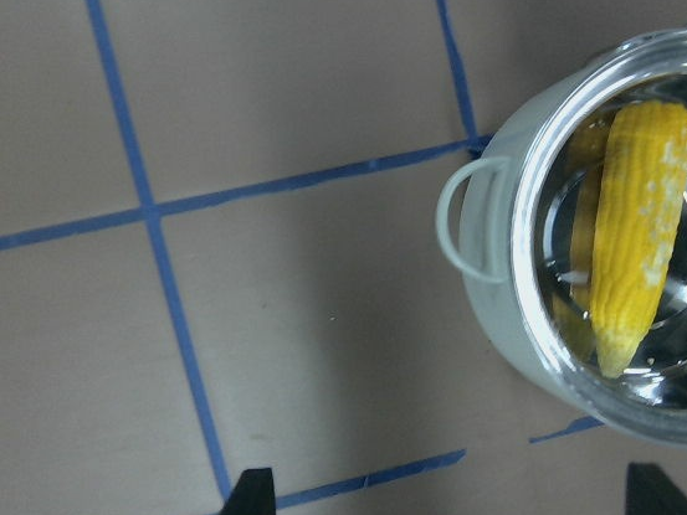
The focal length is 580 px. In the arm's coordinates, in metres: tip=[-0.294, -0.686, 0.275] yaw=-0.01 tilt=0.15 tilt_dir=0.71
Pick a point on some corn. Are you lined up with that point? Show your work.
Corn: pixel (647, 155)
Where the gripper would land: (378, 343)
Error right in the image ~ 0.162 m
Error up in the image ~ 0.126 m
Image right, in the arm's axes = (cos(yaw), sin(yaw)) = (cos(-0.01), sin(-0.01)) = (1.000, -0.010)
Image up, in the arm's axes = (-sin(yaw), cos(yaw)) = (0.010, 1.000)
Move = error right * image right + error up * image up = 0.162 * (1.000, -0.010) + 0.126 * (0.010, 1.000) = (0.163, 0.124) m
Target = tip + move = (-0.294, -0.686) + (0.163, 0.124) = (-0.131, -0.562) m
Length of the move = sqrt(0.163**2 + 0.124**2) = 0.205 m
Lined up (within 0.02 m)? 0.205 >= 0.02, so no
